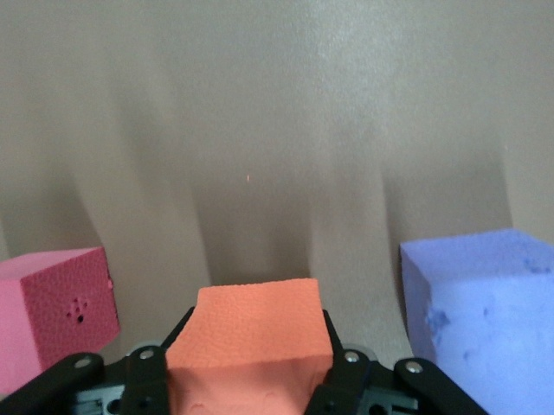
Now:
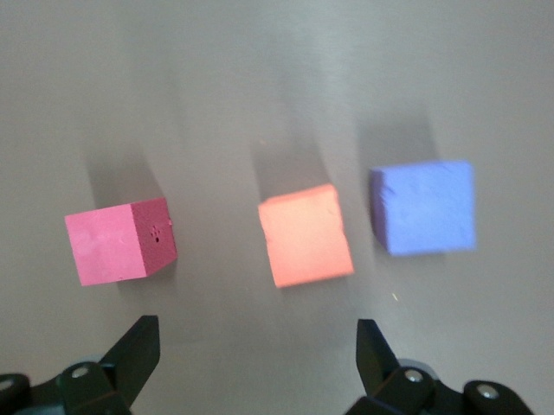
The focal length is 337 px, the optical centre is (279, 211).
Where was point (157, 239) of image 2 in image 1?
[79, 319]
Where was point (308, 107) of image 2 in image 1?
[319, 135]
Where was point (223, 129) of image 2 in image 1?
[188, 158]
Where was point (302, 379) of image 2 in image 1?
out of view
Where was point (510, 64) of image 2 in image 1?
out of view
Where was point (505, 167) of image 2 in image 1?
out of view
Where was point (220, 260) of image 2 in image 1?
hidden
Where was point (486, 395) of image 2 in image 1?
on the gripper
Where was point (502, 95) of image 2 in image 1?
out of view
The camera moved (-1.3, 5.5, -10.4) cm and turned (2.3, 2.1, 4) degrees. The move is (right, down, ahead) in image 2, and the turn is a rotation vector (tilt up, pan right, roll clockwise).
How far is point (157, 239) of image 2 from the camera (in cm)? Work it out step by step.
Same point in image 1: (79, 319)
Lens distortion: small
With the camera's turn undone = (79, 319) rotated by (-2.3, -2.1, -4) degrees = (68, 352)
Shift in y = 352 − 239 = 113 px
Pixels from centre = 352 − 211 = 141 px
Depth = (focal length × move down − pixels from centre × move ahead) ÷ shift = (337 × 5.5 − 141 × (-10.4)) ÷ 113 = (1853.5 − (-1466.4)) ÷ 113 = 3319.9 ÷ 113 = 29.4 cm
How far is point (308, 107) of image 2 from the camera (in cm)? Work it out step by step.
Same point in image 1: (319, 135)
Lens distortion: small
With the camera's turn undone = (319, 135) rotated by (-2.3, -2.1, -4) degrees = (301, 147)
Shift in y = 147 − 107 = 40 px
Pixels from centre = 147 − 211 = -64 px
Depth = (focal length × move down − pixels from centre × move ahead) ÷ shift = (337 × 5.5 − (-64) × (-10.4)) ÷ 40 = (1853.5 − 665.6) ÷ 40 = 1187.9 ÷ 40 = 29.7 cm
